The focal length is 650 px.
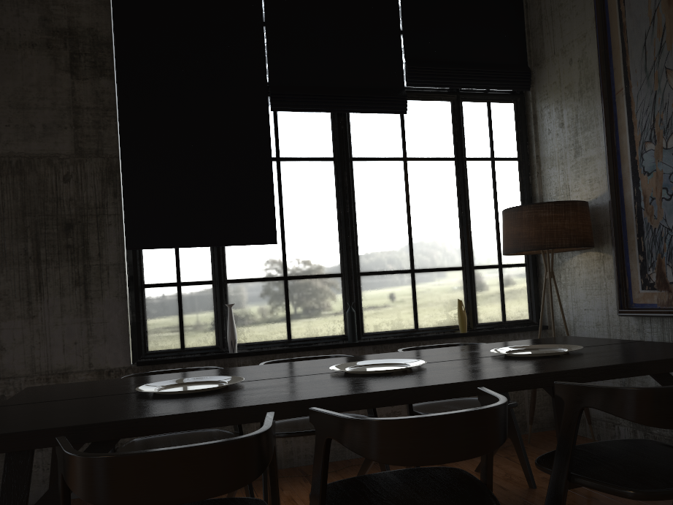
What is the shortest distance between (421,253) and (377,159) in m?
0.95

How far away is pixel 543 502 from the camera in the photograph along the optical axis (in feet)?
13.4

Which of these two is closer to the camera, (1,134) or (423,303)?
(1,134)

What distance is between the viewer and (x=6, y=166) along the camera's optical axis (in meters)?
4.98

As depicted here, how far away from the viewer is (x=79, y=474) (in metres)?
1.93

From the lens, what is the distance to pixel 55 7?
5.18m

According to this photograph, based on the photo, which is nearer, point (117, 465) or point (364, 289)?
point (117, 465)

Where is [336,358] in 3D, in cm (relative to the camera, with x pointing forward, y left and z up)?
(426, 0, -70)

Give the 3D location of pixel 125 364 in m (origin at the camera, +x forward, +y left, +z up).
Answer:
(5.09, 1.66, -0.88)

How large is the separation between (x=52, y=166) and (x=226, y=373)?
2.42 meters

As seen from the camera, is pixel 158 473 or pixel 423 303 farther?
pixel 423 303

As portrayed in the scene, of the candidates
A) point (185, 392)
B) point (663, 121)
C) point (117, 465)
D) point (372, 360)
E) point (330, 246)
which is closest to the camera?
point (117, 465)

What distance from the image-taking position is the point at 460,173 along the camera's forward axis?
6.13 meters

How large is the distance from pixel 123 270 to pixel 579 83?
4166 mm

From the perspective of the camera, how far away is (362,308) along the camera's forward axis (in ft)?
18.9

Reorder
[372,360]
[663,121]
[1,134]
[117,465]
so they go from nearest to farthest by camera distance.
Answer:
[117,465]
[372,360]
[663,121]
[1,134]

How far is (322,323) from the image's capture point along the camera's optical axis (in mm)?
5660

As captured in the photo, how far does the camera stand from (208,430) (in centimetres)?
431

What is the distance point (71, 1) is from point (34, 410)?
3662mm

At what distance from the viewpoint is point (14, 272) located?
4934mm

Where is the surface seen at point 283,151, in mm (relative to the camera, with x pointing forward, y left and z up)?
(5696, 461, 877)

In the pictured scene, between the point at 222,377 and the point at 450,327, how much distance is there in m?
3.06

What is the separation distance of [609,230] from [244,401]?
12.7 feet
